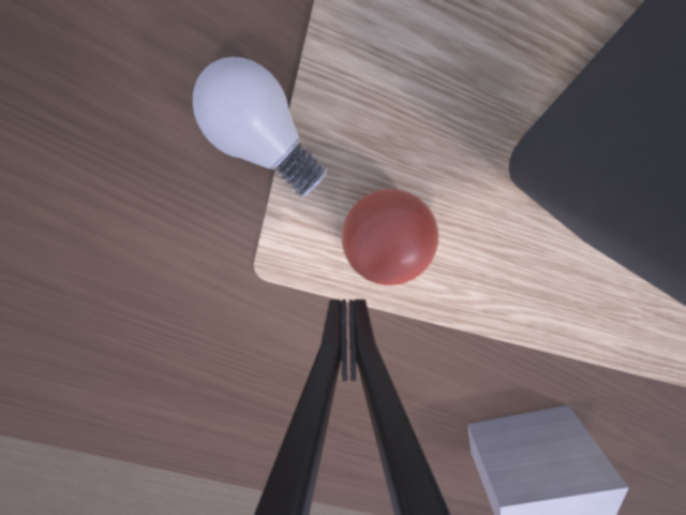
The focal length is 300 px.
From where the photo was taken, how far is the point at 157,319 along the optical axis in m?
0.18

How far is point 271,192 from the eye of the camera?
142mm

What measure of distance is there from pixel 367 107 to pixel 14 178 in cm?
16.6

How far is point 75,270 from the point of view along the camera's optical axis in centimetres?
16.4

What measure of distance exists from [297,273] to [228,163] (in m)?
0.07

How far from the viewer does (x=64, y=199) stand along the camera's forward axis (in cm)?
14.3

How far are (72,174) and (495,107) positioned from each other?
193mm

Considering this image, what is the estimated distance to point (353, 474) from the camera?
292mm

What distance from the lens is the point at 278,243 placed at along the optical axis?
0.16 m

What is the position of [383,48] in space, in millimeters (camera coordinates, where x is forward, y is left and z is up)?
(115, -16, 81)

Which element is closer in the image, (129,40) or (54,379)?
(129,40)

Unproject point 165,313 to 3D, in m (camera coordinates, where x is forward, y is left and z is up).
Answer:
(0.181, 0.109, -0.035)

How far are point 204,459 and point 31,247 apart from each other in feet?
0.73

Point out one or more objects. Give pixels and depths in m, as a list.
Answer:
- bulb [253, 120]: 0.098 m
- ball [389, 237]: 0.112 m
- block [545, 466]: 0.215 m

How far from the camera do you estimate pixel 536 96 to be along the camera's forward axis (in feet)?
0.41

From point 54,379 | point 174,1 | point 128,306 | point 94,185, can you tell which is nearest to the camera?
point 174,1

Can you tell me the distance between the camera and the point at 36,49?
0.11 m

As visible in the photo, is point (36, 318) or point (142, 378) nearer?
point (36, 318)
